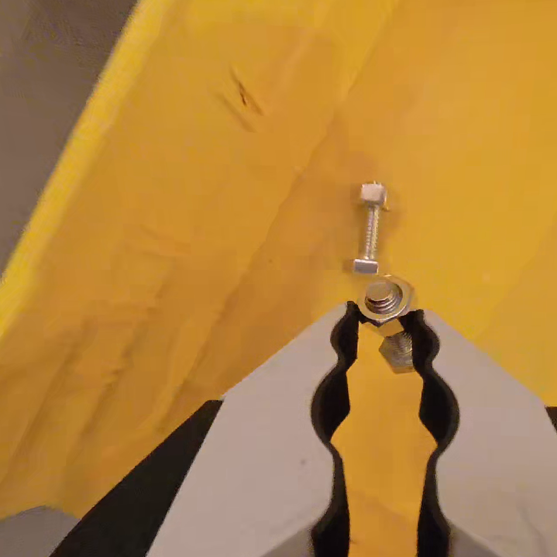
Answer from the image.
What's the distance to the spot at (214, 146) from the camera position? Measure in inches.
around 5.9 inches
Does the spot at (185, 323) fall at a range of less than 10 inches from the camera?
yes
Tell me if the spot at (531, 172) is beyond 10 inches from the camera.
no
I need the actual distance from the spot at (531, 172) to the spot at (214, 146), not the on-screen one. Measure in inches.
around 4.9 inches
How far from the camera would you say the spot at (123, 251) is? Measure in inches.
around 5.5 inches
Say the depth of the spot at (213, 19). Measure in inches.
around 4.9 inches
So is the spot at (14, 57) further from the camera than 7 inches, would you say?
yes
